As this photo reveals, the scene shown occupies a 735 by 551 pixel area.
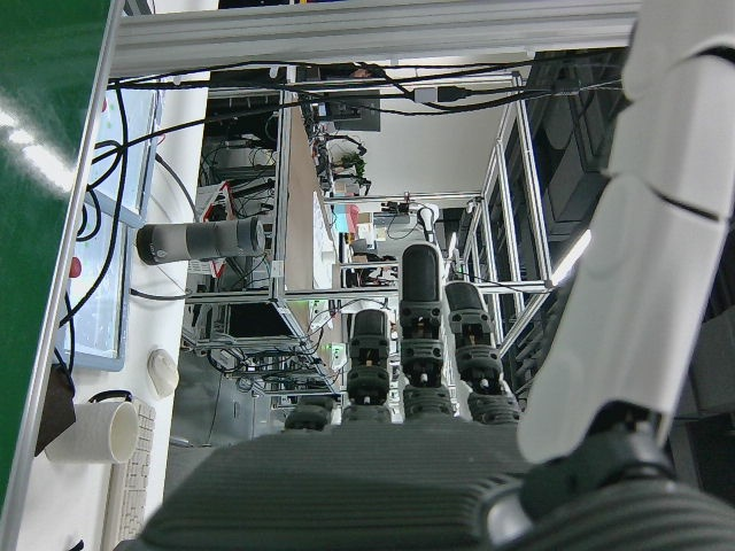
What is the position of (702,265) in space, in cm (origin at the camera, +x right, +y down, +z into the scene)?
(7.6, -0.3, 12.1)

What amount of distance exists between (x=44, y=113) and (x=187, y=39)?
0.281 meters

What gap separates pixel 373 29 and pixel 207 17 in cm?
17.7

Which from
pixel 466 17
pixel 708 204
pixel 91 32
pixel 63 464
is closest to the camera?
pixel 708 204

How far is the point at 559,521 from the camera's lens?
92 millimetres

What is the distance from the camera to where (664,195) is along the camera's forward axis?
12.3 centimetres

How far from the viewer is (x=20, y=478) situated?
0.282 metres

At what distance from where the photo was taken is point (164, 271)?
110.2 centimetres

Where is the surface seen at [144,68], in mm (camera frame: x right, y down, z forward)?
(-239, -224, 564)

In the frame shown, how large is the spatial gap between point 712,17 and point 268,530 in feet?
0.477

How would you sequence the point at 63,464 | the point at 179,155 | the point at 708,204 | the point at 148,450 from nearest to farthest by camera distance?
the point at 708,204 < the point at 63,464 < the point at 148,450 < the point at 179,155

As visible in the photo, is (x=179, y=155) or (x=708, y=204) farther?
(x=179, y=155)

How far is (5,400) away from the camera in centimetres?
27.3

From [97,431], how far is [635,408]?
0.765 metres

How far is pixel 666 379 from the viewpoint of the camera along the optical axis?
0.093 m

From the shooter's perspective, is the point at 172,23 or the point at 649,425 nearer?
the point at 649,425

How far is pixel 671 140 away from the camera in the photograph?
0.372 ft

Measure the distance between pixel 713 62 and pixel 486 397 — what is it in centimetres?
14.0

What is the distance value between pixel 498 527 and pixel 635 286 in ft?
0.207

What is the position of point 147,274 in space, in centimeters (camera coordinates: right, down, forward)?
(-42.6, -0.9, 102.4)

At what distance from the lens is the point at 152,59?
55.7 centimetres

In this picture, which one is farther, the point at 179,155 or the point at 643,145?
the point at 179,155

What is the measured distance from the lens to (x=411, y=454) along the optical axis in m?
0.118
